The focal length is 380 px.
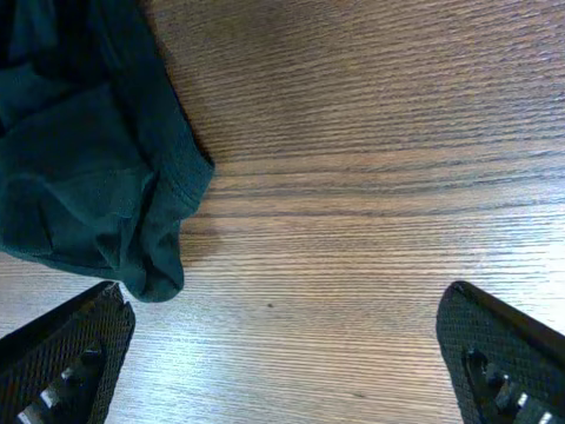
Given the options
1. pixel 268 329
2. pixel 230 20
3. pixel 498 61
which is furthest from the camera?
pixel 268 329

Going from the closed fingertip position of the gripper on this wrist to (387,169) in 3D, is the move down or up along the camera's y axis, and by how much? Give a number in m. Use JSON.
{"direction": "up", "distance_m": 0.053}

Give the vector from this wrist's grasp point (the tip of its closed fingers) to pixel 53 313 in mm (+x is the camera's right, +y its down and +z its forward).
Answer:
(-44, -15, -22)

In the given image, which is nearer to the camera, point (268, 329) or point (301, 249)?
point (301, 249)

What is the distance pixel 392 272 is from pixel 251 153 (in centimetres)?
8.7

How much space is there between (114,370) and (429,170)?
13.5 centimetres

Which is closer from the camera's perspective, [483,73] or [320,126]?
[483,73]

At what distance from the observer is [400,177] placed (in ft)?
0.54

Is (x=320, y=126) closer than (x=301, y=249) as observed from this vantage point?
Yes

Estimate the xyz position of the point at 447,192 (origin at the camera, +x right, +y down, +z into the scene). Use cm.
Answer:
(7.0, -0.8, 16.0)

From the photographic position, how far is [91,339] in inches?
3.04

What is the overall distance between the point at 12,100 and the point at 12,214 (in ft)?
0.18

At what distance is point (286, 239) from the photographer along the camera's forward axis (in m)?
0.19

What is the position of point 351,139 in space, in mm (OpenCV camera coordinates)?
(30, -31, 166)

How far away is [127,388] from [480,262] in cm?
23.9

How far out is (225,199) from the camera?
7.64 inches

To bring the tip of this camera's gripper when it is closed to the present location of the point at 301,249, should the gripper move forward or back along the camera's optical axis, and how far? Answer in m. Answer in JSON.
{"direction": "forward", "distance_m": 0.094}

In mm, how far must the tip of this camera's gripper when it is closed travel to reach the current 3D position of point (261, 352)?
131

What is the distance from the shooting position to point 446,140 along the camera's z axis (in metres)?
0.15

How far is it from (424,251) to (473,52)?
0.273 feet

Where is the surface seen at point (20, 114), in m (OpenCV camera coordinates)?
(-0.127, -0.047, 0.183)

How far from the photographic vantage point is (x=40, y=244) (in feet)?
0.62

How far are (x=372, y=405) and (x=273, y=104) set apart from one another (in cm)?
16.4

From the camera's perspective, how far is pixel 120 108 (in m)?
0.17

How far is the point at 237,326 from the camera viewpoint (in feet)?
0.71

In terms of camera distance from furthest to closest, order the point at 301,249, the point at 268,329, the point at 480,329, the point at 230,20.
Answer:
the point at 268,329 > the point at 301,249 > the point at 230,20 > the point at 480,329

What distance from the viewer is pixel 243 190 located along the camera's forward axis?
0.19 m
